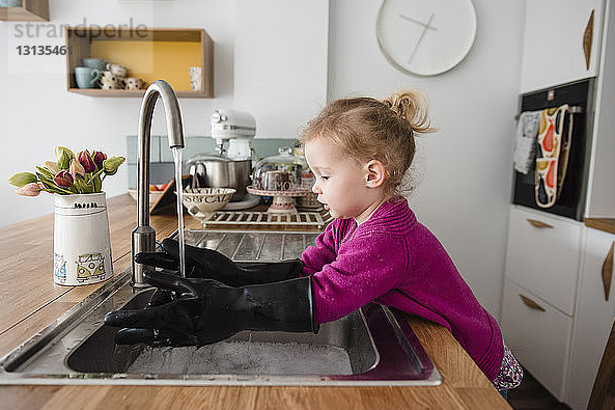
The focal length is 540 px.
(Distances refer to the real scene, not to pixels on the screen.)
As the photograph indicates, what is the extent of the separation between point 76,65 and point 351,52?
1.32 meters

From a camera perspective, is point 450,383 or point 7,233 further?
point 7,233

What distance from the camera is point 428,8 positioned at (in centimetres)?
269

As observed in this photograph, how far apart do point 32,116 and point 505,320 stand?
8.73 feet

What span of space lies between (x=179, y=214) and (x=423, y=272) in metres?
0.39

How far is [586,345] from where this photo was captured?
6.75 ft

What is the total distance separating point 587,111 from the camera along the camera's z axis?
207cm

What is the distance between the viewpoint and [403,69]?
2.71 meters

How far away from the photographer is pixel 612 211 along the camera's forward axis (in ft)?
6.83

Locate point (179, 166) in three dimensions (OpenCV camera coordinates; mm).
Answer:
(-192, -58, 812)

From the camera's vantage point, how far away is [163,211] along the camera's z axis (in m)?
1.98

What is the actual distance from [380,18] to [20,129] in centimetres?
191

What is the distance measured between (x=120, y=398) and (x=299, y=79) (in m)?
2.21

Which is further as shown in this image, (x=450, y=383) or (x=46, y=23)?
(x=46, y=23)

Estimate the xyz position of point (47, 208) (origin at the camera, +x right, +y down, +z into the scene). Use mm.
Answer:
(-1372, 16, 2837)

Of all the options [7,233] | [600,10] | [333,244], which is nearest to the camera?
[333,244]

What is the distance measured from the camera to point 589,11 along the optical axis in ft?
6.90

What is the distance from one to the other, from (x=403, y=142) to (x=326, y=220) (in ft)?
2.87

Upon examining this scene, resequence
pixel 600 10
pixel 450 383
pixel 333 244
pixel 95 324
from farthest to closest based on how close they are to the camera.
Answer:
pixel 600 10
pixel 333 244
pixel 95 324
pixel 450 383

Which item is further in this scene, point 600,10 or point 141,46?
point 141,46

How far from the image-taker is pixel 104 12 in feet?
8.79

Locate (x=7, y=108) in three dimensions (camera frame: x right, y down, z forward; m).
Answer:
(-1.52, -0.49, 2.74)

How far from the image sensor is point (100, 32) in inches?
103
